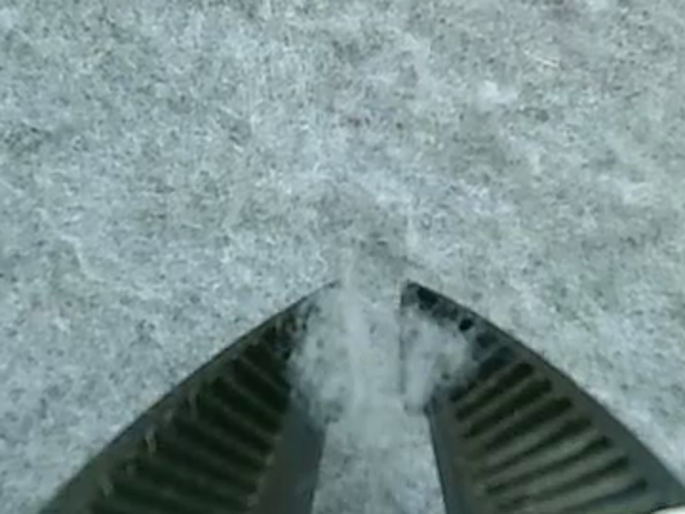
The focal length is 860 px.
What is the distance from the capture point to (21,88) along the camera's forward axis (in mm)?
163

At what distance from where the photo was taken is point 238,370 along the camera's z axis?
115mm

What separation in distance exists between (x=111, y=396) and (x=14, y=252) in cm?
3.2

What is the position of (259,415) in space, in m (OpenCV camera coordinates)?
(-0.010, 0.020, 0.110)

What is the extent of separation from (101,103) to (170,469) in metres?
0.085

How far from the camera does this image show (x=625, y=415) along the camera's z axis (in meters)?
0.139

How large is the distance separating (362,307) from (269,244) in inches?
0.78

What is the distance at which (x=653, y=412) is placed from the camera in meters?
0.138

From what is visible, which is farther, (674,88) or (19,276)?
(19,276)

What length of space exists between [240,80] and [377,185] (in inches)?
1.26

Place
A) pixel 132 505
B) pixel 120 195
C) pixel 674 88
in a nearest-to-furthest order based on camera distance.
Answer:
pixel 132 505 < pixel 674 88 < pixel 120 195

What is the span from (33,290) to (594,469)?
0.356 ft

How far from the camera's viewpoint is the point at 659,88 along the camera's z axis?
0.139 metres

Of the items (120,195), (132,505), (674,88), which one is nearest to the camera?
(132,505)

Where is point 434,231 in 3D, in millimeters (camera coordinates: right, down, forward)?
(16, -4, 145)

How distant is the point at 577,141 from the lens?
0.141 meters

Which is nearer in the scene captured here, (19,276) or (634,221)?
(634,221)

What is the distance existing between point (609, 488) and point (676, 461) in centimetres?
5.3

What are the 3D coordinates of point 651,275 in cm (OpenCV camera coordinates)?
(5.0, 0.3, 13.8)

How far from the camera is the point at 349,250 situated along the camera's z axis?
0.148m

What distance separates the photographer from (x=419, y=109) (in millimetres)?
146

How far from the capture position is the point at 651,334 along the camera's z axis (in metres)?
0.138

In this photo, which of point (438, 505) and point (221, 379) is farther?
point (438, 505)
